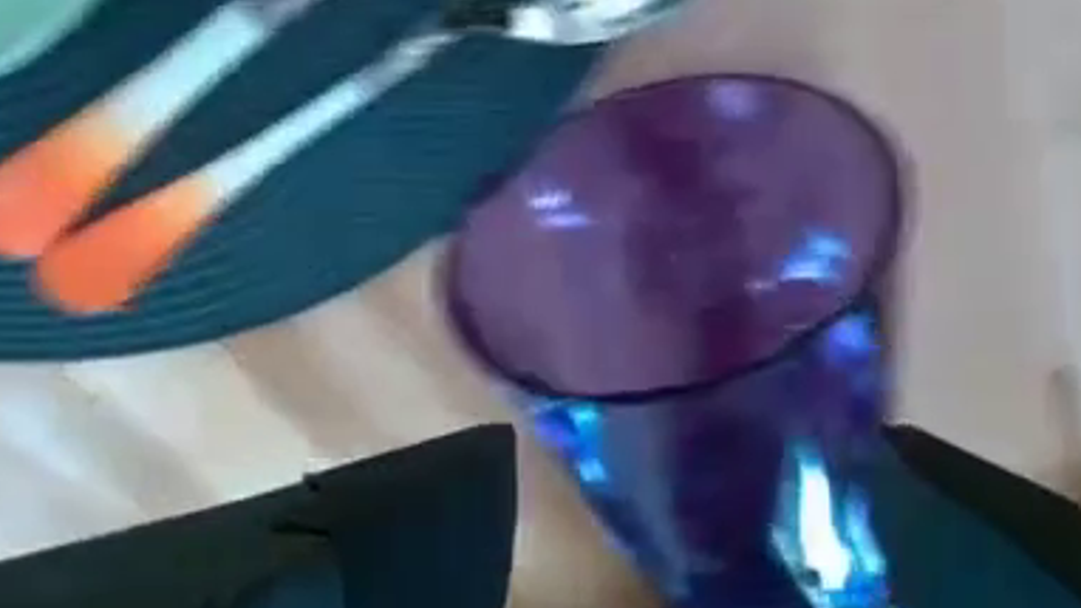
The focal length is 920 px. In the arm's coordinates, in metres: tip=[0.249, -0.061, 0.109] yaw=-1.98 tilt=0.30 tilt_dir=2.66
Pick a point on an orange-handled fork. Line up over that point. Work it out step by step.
Orange-handled fork: at (24, 199)
Where the gripper would land: (682, 62)
Error right in the image ≈ -0.161 m
Error up in the image ≈ -0.034 m
Image right, in the arm's axes = (cos(yaw), sin(yaw)) = (cos(-1.98), sin(-1.98)) = (-0.398, -0.917)
Image up, in the arm's axes = (-sin(yaw), cos(yaw)) = (0.917, -0.398)
Move = error right * image right + error up * image up = -0.161 * (-0.398, -0.917) + (-0.034) * (0.917, -0.398) = (0.033, 0.161) m
New position = tip + move = (0.249, -0.061) + (0.033, 0.161) = (0.282, 0.100) m
Distance to move = sqrt(0.033^2 + 0.161^2) = 0.164 m
Lined up already (within 0.02 m)? 0.164 >= 0.02, so no
